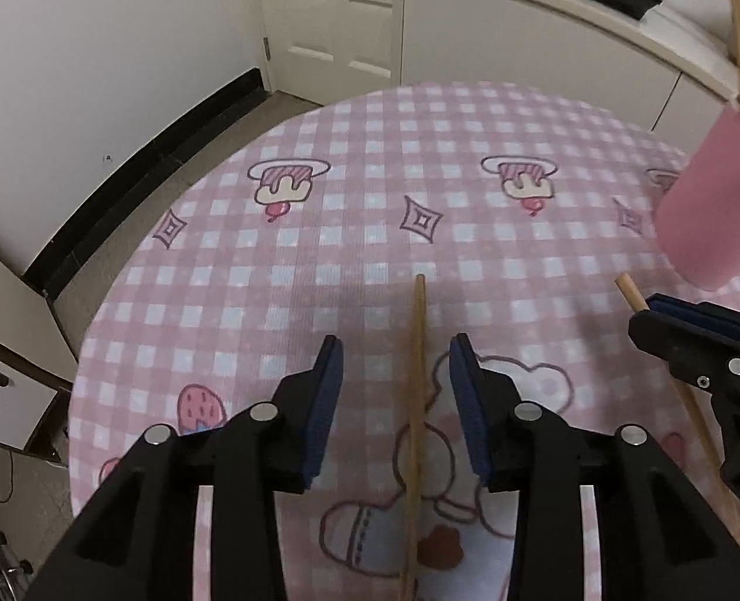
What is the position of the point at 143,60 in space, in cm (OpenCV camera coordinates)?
(-86.2, -82.8, 91.0)

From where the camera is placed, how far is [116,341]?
166 mm

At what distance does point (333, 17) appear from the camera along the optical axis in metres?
0.955

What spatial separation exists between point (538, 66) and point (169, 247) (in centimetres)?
44.9

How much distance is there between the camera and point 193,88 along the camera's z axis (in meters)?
1.180

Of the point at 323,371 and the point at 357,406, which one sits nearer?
the point at 323,371

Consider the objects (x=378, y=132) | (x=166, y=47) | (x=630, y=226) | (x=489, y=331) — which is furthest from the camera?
(x=166, y=47)

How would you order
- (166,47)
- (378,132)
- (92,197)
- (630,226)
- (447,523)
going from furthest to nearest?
(92,197)
(166,47)
(378,132)
(630,226)
(447,523)

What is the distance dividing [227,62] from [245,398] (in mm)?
1597

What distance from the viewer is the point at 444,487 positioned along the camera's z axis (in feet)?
0.443

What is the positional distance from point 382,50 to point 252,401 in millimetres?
1189

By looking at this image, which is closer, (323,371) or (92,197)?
(323,371)

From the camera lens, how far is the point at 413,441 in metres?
0.144

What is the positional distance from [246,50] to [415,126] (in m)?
1.519

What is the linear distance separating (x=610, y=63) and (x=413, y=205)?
1.123 feet

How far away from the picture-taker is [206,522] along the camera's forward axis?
0.418ft

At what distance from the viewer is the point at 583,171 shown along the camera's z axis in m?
0.210

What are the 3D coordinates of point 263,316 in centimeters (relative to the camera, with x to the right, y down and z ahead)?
(-5.2, 0.9, 17.3)

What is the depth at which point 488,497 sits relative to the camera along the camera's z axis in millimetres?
131

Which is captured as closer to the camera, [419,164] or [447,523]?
[447,523]

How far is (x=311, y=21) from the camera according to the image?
3.320ft

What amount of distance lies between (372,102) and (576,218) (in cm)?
17.3

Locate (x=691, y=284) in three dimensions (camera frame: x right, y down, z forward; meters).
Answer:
(0.208, -0.002, 0.167)
